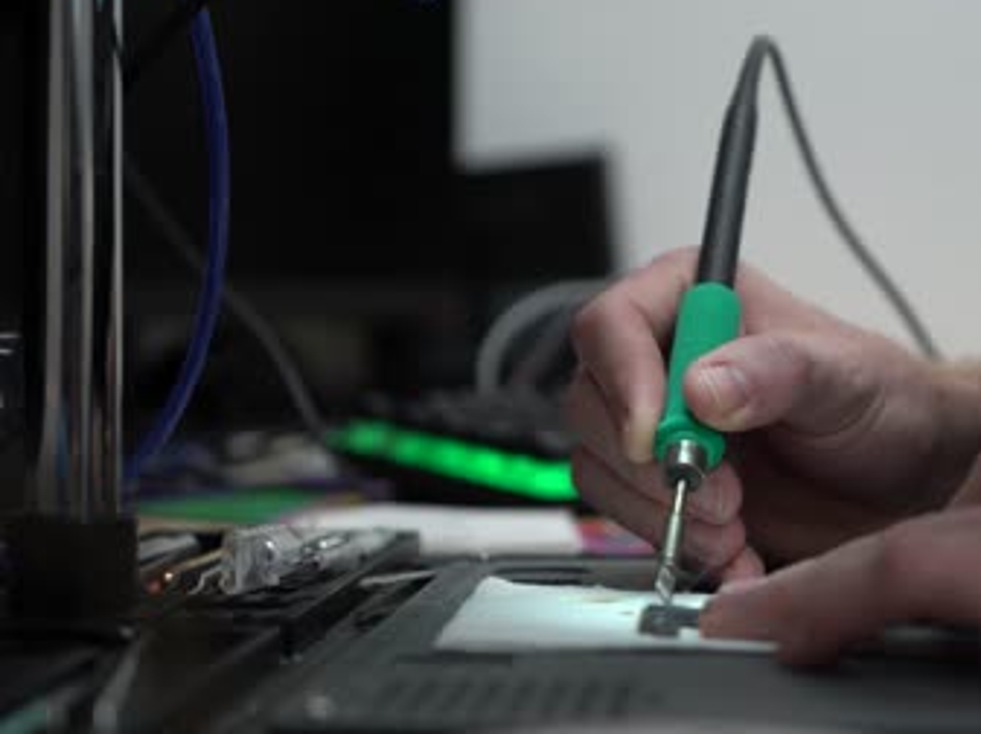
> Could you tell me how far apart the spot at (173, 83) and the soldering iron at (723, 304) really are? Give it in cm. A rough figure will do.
approximately 45 centimeters
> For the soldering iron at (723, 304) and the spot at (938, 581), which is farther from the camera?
the soldering iron at (723, 304)
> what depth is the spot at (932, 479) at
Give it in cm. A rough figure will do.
approximately 81 centimeters
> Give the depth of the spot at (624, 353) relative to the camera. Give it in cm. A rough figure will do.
approximately 73 centimeters
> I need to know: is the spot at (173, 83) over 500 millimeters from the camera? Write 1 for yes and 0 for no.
1
